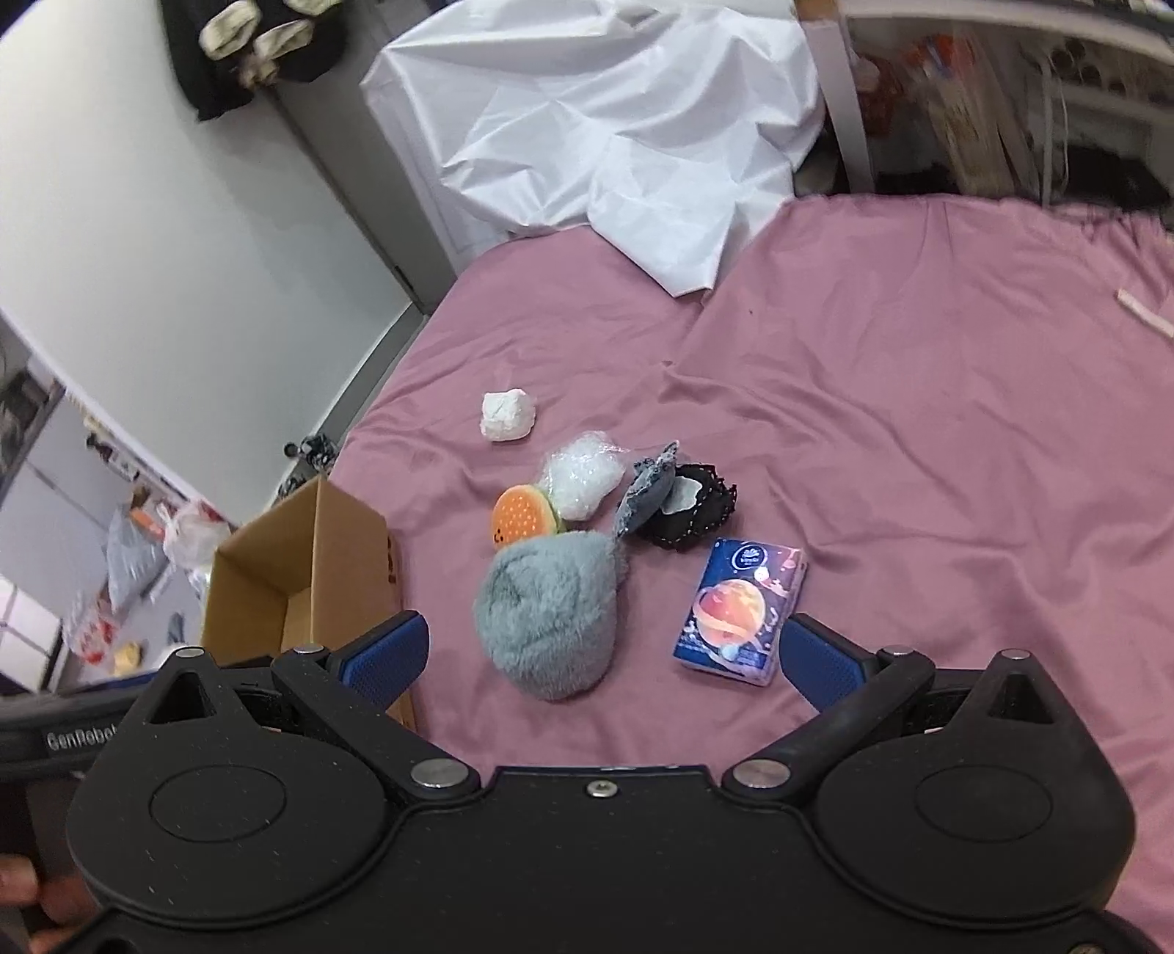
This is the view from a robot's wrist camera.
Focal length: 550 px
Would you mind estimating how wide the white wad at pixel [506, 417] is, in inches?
1.8 inches
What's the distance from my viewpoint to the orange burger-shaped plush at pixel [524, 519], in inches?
13.9 inches
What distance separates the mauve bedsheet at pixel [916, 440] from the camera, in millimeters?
295 millimeters
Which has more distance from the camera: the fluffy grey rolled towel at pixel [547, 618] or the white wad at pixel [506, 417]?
the white wad
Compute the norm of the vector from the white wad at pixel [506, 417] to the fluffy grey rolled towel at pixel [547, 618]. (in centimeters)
21.8 centimeters
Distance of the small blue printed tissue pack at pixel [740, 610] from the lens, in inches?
10.4 inches
